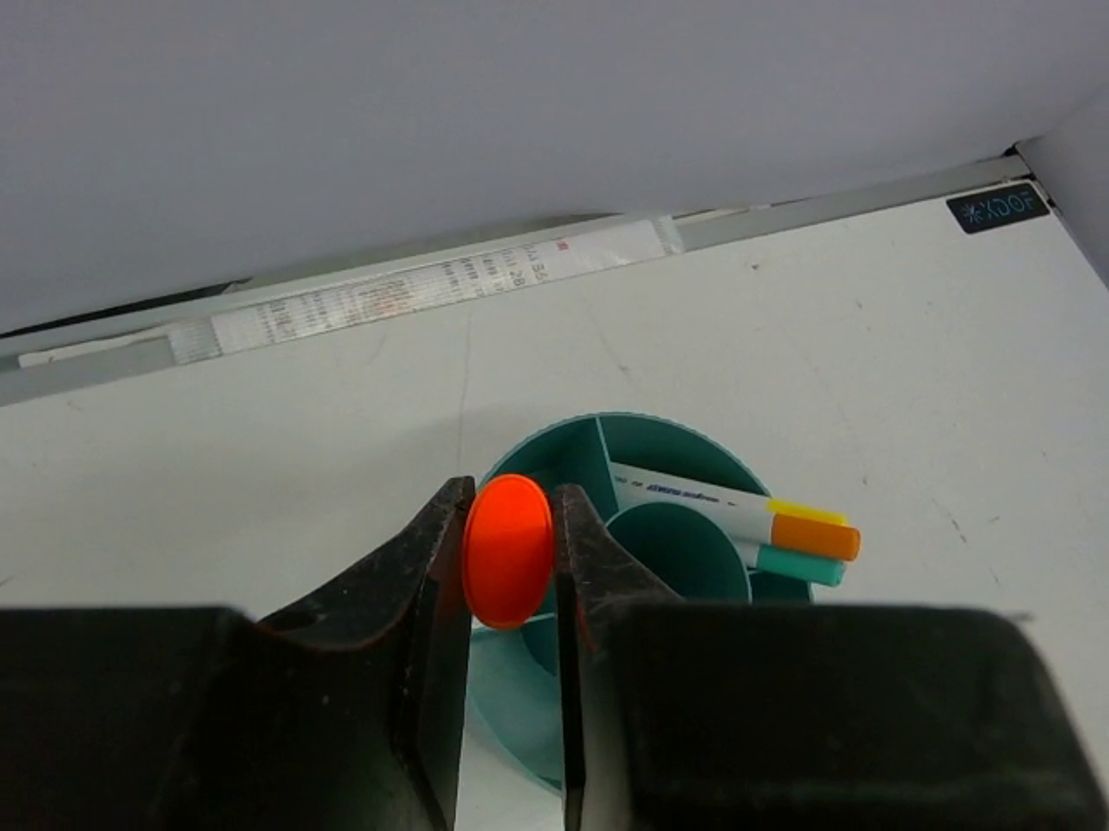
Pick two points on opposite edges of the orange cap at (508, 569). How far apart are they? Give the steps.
Physical size ≈ 2.8 cm
Opposite edges: (508, 475), (508, 627)
Size in pixels = 627 - 475 = 152 px
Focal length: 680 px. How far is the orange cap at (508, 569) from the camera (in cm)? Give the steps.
Distance = focal length · physical size / size in pixels = 680 · 2.8 / 152 = 12.5 cm
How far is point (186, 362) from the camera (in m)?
0.348
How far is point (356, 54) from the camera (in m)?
0.276
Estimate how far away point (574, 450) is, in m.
0.293
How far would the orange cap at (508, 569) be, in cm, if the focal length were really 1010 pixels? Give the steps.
Distance = focal length · physical size / size in pixels = 1010 · 2.8 / 152 = 18.6 cm
